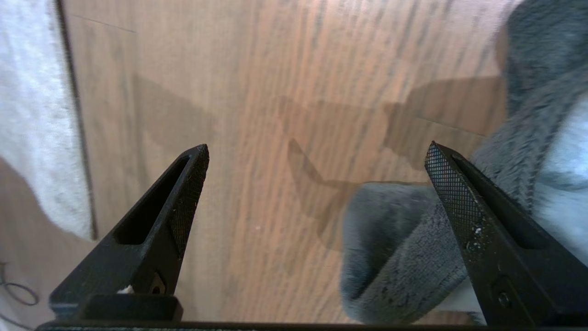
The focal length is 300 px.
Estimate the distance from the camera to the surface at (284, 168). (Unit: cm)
21.7 centimeters.
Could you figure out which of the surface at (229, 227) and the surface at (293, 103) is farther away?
The surface at (229, 227).
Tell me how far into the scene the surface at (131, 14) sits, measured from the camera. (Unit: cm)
26.7 centimeters.
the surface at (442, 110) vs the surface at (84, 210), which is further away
The surface at (84, 210).
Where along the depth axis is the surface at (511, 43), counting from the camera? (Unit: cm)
12.6 centimeters.
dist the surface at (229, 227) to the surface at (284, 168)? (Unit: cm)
9.3 centimeters.
